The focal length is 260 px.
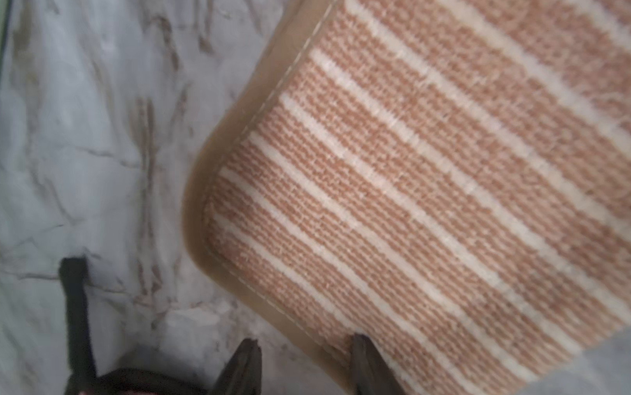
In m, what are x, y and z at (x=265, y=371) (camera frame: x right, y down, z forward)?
(-0.020, 0.066, 0.105)

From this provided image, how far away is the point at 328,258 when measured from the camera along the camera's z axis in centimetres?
8.8

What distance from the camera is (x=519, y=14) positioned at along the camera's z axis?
0.210 ft

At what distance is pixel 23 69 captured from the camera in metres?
0.099

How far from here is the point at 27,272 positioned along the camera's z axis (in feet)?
0.407

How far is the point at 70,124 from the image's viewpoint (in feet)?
0.327

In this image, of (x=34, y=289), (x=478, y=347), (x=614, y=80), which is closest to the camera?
(x=614, y=80)

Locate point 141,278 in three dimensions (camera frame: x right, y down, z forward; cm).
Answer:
(-7.4, 3.2, 10.9)

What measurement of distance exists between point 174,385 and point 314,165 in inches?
4.26

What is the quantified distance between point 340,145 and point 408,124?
20 mm

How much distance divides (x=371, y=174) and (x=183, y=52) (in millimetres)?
71

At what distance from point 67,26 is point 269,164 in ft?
0.290

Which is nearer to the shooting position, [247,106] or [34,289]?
[247,106]

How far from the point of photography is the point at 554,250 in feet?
0.241

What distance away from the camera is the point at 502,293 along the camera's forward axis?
7.9 cm

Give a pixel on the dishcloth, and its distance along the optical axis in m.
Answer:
(443, 170), 0.075 m

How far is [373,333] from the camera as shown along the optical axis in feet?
0.297
